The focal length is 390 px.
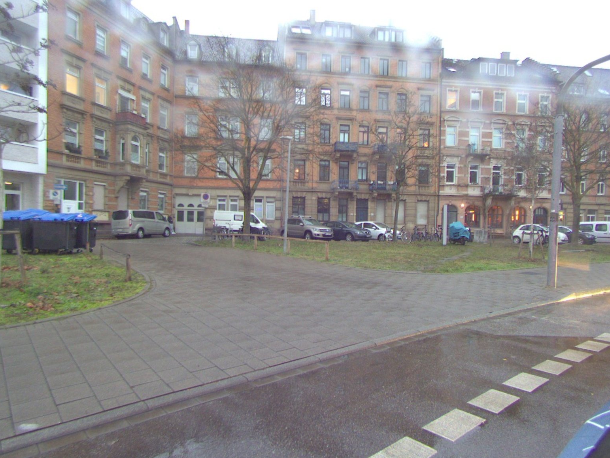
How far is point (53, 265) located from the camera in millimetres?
10311

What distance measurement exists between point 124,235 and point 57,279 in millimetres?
20179

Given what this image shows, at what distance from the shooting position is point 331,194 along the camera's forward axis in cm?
3875

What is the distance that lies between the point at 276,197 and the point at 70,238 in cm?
2497

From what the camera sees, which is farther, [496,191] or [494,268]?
[496,191]

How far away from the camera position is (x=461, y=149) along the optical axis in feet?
134

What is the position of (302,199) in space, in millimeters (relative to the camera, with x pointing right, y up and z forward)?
(-347, 3000, 41889)

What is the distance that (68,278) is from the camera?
853 centimetres

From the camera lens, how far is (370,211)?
130ft

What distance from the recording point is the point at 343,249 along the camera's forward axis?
18482mm

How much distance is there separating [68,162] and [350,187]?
23.8 metres

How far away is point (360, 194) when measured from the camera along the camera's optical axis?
39.2 metres

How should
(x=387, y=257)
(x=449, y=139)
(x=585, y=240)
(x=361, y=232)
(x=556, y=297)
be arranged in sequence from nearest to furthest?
1. (x=556, y=297)
2. (x=387, y=257)
3. (x=361, y=232)
4. (x=585, y=240)
5. (x=449, y=139)

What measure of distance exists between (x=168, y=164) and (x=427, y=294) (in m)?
32.0

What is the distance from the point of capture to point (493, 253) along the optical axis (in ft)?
62.3

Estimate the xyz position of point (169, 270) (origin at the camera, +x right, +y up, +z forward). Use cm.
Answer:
(-373, -108, 1060)

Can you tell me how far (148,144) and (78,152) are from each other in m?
7.70

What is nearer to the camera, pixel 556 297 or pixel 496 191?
pixel 556 297

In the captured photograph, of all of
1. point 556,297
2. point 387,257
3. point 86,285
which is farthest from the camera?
point 387,257

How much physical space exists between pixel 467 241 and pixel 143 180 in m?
24.8

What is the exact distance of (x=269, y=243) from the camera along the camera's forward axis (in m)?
21.9

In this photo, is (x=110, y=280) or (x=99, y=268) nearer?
(x=110, y=280)

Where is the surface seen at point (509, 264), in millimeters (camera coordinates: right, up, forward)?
(7290, -1222, 14422)
